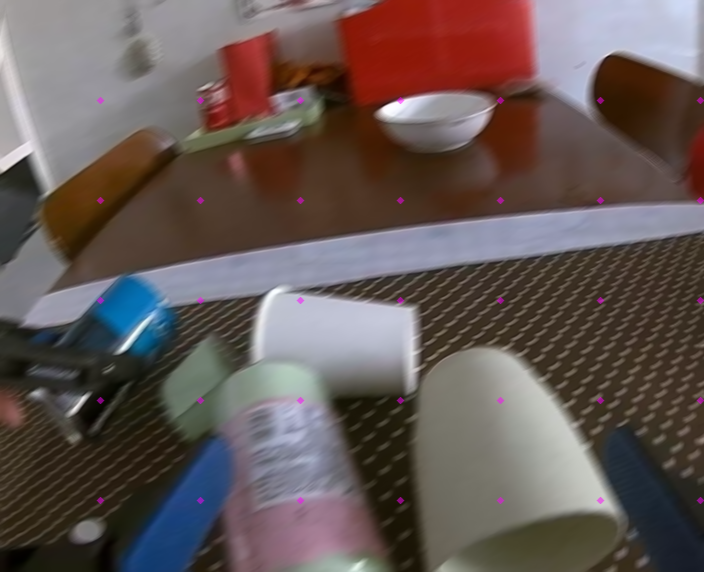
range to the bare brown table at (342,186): 58.1 centimeters
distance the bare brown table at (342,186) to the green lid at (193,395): 38.9 centimeters
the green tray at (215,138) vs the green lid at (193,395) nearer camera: the green lid
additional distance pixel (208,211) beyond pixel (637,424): 39.4 centimeters
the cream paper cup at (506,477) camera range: 14.5 centimeters
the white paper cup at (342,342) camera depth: 25.3 centimeters
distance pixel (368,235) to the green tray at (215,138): 63.3 centimeters
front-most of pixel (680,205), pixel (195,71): pixel (680,205)
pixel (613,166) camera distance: 49.6 centimeters
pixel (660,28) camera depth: 91.1 centimeters
